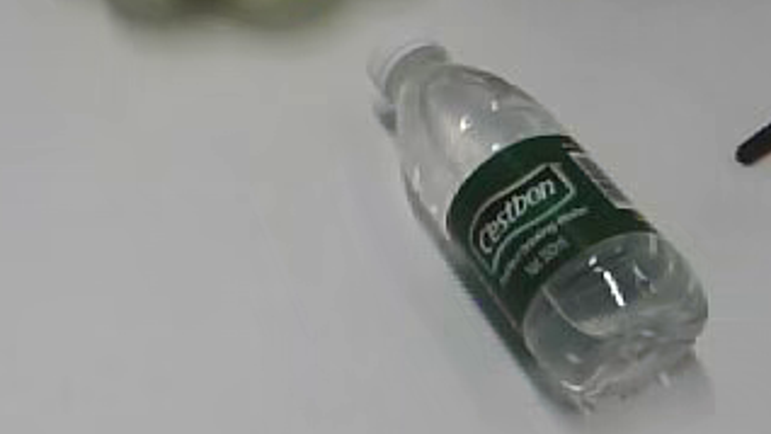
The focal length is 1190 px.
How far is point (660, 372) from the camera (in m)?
0.425
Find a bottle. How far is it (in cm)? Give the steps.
Position in the image: (602, 299)
Opposite edges: (461, 256), (590, 161)
Span in pixels = sqrt((590 - 461)^2 + (256 - 161)^2) = 160 px
Actual span ≈ 5.6 cm
Depth = focal length * actual span / span in pixels = 1190 * 5.6 / 160 = 41.6 cm
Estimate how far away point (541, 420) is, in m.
0.415
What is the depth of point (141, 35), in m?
0.571
